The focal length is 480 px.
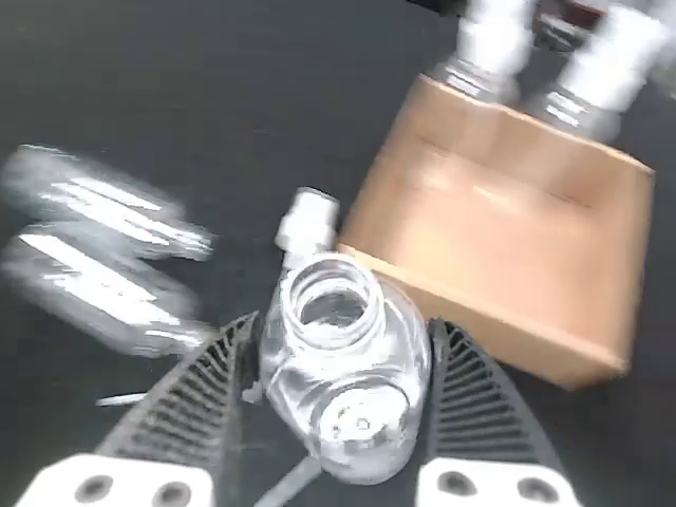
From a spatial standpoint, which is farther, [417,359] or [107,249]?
[107,249]

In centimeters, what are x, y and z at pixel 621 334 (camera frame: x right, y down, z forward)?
(15.1, 4.5, 25.1)

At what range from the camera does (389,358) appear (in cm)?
11.2

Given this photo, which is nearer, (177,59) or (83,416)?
(83,416)

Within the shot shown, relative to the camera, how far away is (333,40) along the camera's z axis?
378mm

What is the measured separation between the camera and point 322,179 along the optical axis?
0.324 m

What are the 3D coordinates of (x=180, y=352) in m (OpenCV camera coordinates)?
(-0.084, 0.057, 0.266)

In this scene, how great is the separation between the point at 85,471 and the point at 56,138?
0.984 ft

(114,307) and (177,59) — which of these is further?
(177,59)

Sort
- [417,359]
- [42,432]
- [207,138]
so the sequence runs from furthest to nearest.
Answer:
[207,138], [42,432], [417,359]

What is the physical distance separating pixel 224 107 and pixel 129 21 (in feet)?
0.355

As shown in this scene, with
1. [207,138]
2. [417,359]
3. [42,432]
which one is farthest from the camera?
[207,138]

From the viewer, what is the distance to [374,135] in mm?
343

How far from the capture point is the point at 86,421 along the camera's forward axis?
25.0cm

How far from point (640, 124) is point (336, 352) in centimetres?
38.3

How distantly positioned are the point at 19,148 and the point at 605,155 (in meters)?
0.382

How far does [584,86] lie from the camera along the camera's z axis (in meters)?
0.275

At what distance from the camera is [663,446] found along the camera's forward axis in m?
0.277

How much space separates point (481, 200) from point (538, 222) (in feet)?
0.134

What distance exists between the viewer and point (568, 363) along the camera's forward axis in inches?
10.22

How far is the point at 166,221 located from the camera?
300 mm

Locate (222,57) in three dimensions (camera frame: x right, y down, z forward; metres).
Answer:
(-0.082, -0.143, 0.360)

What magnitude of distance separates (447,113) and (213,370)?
257mm
